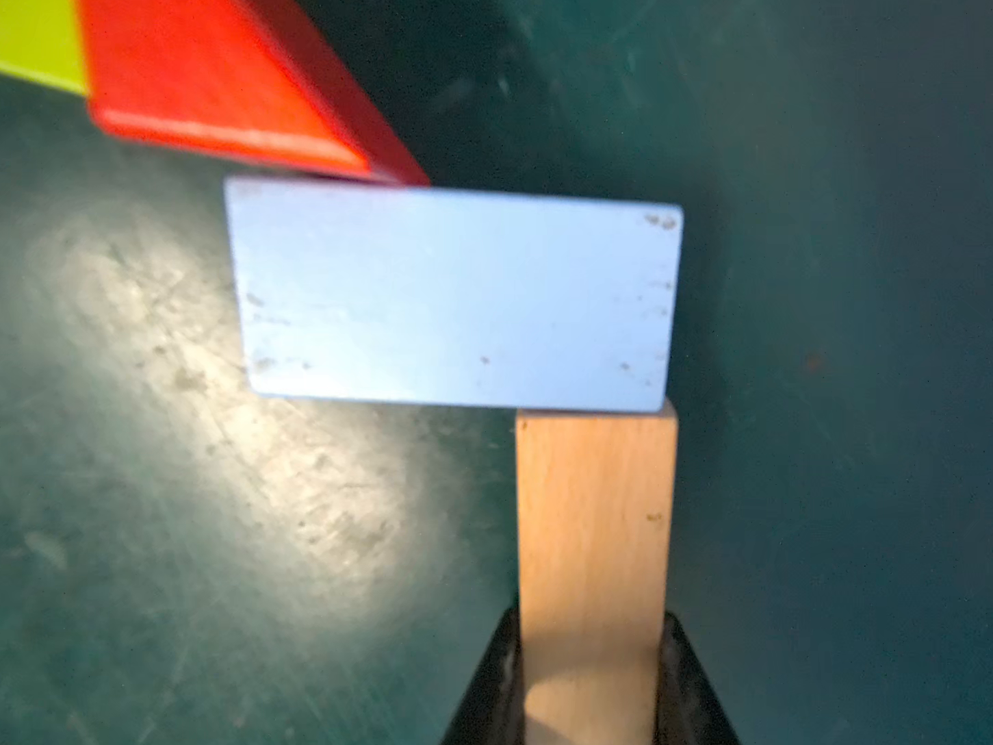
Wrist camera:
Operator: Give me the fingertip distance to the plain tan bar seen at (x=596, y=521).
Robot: roughly 0.038 meters
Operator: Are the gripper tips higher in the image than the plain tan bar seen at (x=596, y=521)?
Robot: No.
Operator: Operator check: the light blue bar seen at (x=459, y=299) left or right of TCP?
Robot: I'd say left.
